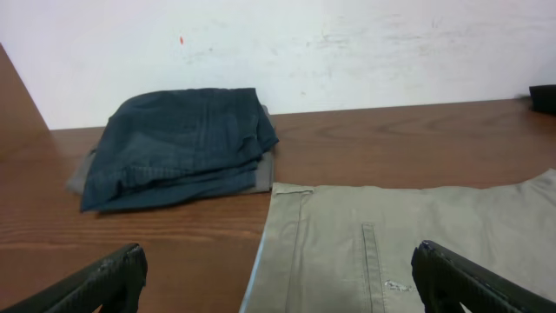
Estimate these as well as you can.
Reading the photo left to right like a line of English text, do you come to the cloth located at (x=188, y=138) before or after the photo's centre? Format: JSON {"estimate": "before"}
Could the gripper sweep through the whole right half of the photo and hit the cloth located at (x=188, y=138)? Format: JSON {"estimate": "no"}
